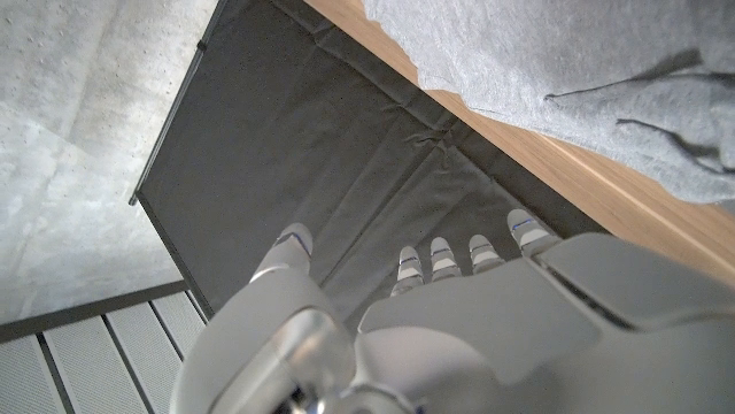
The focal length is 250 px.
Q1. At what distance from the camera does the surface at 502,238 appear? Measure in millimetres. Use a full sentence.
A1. The photo places the surface at 502,238 at a depth of 495 mm.

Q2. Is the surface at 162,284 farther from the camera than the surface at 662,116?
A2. Yes.

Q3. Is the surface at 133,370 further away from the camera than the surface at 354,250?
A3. Yes.

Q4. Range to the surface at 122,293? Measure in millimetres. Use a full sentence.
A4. In this image, the depth of the surface at 122,293 is roughly 1414 mm.

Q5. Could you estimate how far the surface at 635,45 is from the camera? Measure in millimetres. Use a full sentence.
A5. Seen from the camera, the surface at 635,45 lies at a depth of 126 mm.

